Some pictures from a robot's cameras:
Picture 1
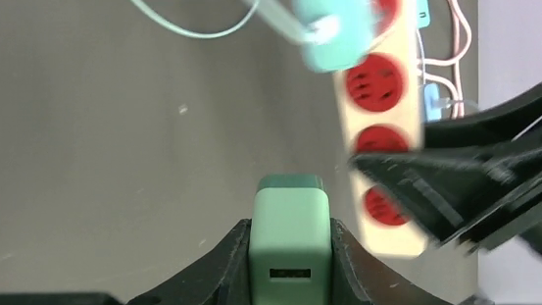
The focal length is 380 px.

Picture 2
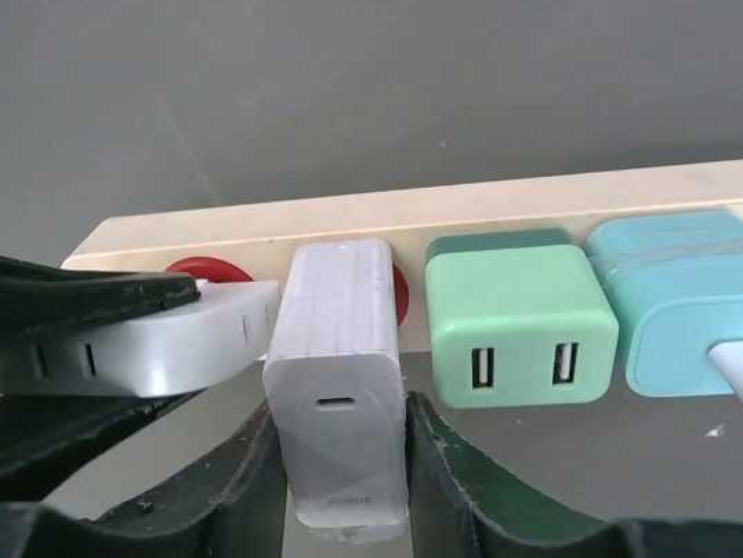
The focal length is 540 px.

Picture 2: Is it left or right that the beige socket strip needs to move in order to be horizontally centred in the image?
Right
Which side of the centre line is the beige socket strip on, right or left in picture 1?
Right
